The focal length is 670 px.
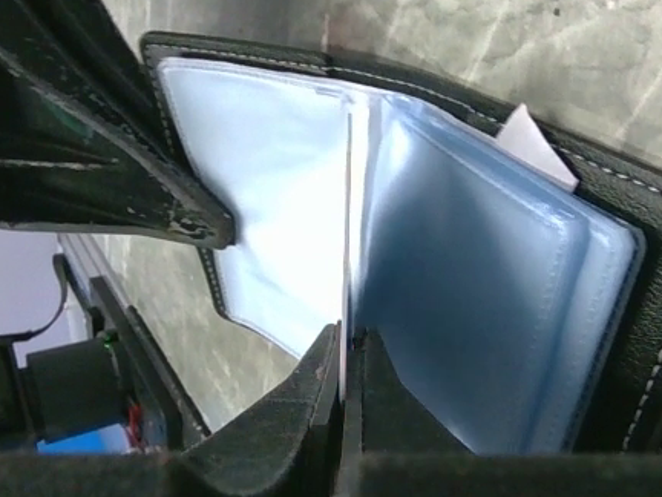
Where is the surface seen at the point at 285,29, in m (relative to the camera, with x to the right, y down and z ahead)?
(-0.013, -0.066, 0.202)

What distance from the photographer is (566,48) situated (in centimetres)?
11.2

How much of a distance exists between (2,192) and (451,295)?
5.79 inches

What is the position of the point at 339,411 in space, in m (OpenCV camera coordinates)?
(0.001, 0.024, 0.099)

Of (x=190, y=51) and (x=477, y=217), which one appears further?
(x=190, y=51)

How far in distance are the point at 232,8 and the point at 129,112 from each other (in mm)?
63

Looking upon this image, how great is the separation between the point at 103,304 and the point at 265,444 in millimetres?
452

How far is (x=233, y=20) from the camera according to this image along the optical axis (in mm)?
235

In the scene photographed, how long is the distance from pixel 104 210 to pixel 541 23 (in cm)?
14.8

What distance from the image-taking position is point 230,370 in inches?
12.07

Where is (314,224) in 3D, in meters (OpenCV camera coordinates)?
(-0.004, -0.006, 0.180)

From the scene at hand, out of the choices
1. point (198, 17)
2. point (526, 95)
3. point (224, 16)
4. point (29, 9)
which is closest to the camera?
point (526, 95)

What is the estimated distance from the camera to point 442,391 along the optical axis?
0.486 ft

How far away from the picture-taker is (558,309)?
0.373ft

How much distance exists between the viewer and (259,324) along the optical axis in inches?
8.98

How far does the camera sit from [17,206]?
0.212 metres

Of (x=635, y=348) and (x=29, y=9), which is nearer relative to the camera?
(x=635, y=348)

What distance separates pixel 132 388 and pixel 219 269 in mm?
259

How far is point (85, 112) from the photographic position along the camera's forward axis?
186mm

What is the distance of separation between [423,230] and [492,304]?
2.4 centimetres

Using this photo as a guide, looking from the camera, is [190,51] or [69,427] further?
[69,427]

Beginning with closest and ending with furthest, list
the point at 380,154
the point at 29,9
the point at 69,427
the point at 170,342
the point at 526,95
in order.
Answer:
the point at 526,95 → the point at 380,154 → the point at 29,9 → the point at 170,342 → the point at 69,427

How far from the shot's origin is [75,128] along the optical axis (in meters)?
0.197
